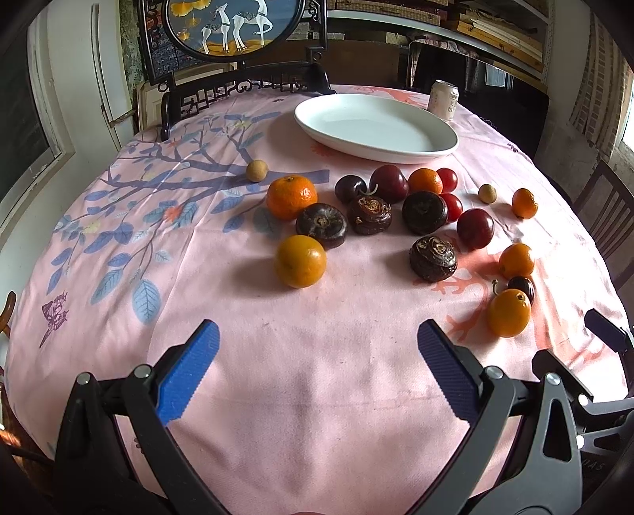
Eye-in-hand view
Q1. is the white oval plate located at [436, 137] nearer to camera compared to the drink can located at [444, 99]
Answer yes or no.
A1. Yes.

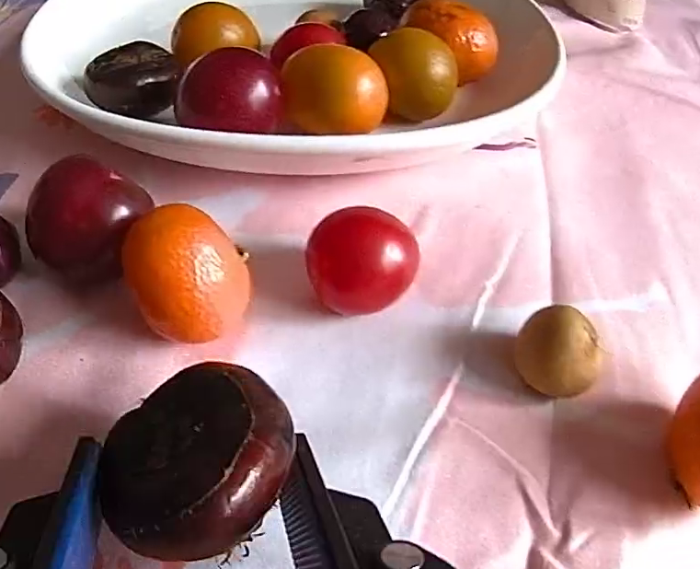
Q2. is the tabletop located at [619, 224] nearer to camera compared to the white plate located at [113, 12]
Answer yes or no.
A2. Yes.

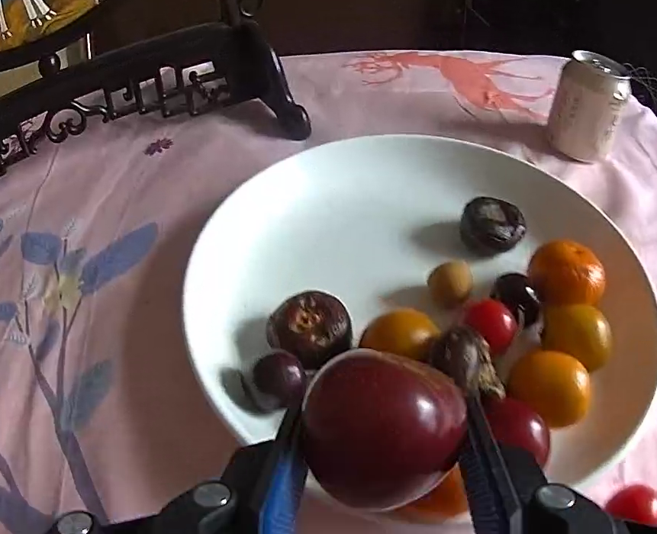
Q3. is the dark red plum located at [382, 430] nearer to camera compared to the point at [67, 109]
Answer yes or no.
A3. Yes.

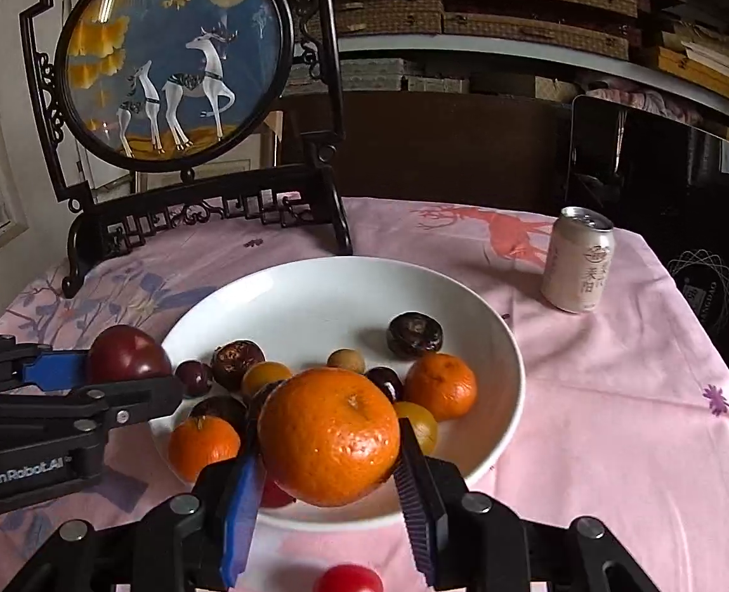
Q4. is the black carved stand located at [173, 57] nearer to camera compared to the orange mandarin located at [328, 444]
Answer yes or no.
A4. No.

